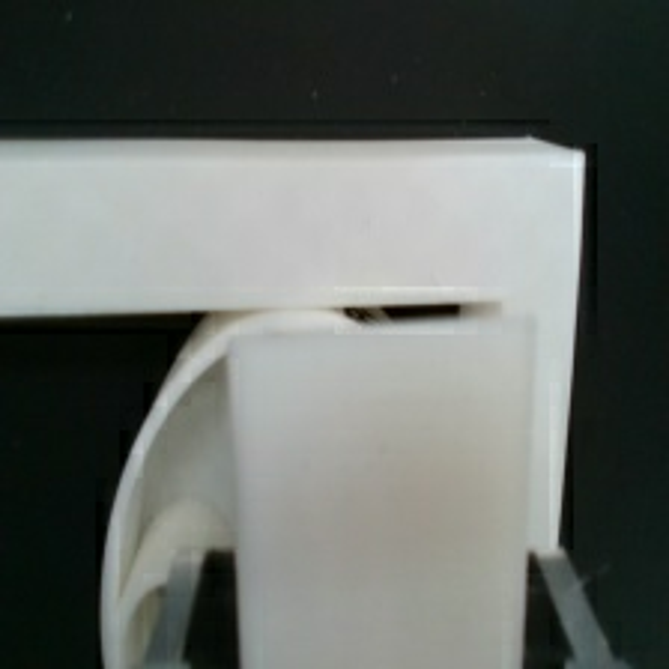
what depth is point (100, 180) at
Reply in plain English.
I'd estimate 4.1 in.

Say the depth of point (174, 285). Reply in plain English.
Its depth is about 4.3 in.

Is point (386, 171) in front of point (37, 568), as seen from the camera?
yes

Depth of point (67, 362) from the viewer? Reply in plain English.
The camera is 5.5 in from point (67, 362).

Is point (219, 120) at a shallower depth than point (628, 455)?
yes

I want to know how far point (386, 171) is from point (100, 180). Reply in plain English.
Best guess: 2.5 in.

Checking: how far is point (628, 455) from point (219, 120)? Reply in plain English.
Roughly 5.8 in in a straight line.

